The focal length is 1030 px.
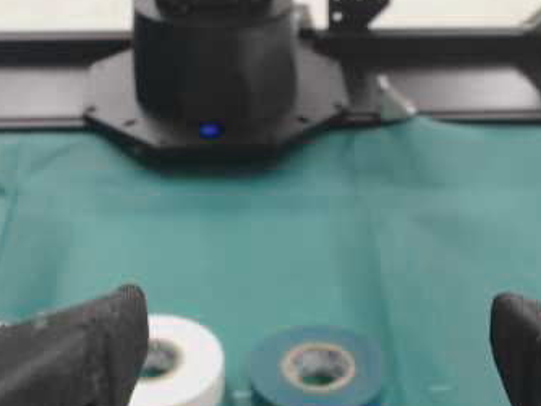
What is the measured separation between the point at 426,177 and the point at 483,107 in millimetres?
122

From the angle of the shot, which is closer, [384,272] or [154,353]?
[154,353]

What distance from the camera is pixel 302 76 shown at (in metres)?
0.854

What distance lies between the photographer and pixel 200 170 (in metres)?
0.757

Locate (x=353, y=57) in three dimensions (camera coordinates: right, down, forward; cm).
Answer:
(7.6, -13.2, 94.4)

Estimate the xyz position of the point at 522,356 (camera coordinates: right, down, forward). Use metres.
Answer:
(0.037, 0.023, 0.150)

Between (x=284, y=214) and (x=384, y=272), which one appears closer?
(x=384, y=272)

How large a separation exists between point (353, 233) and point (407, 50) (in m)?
0.323

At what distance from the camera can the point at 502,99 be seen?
0.869 metres

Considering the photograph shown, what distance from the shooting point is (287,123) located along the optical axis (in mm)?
786

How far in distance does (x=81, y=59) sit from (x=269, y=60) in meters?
0.234

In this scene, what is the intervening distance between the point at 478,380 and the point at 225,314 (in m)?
0.152

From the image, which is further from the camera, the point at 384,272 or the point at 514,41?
the point at 514,41

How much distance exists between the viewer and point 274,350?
21.41 inches

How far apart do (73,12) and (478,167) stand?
2245 mm

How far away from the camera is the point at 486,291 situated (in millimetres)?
628

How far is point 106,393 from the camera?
144mm

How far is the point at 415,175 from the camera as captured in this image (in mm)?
754

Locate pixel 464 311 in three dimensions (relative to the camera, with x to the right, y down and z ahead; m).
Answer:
(0.116, 0.065, 0.610)

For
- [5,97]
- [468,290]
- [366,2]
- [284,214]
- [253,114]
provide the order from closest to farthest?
[468,290], [284,214], [253,114], [5,97], [366,2]

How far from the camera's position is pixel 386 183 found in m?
0.746

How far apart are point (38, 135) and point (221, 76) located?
0.495 ft

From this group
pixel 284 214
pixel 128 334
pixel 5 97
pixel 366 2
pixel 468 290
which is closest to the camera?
pixel 128 334
